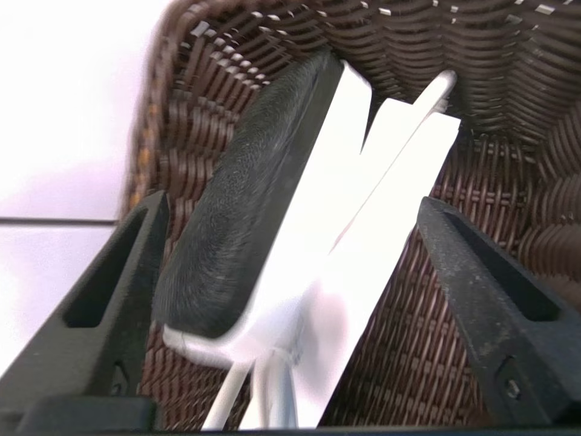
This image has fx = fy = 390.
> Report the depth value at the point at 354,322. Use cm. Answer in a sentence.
Its depth is about 16.0 cm.
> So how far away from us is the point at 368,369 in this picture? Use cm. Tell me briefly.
Approximately 21.9 cm.
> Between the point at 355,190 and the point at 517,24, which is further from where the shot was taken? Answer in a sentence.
The more distant is the point at 355,190.
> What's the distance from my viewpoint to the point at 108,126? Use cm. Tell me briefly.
17.0 cm.
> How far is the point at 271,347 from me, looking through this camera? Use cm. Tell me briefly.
Around 15.5 cm.
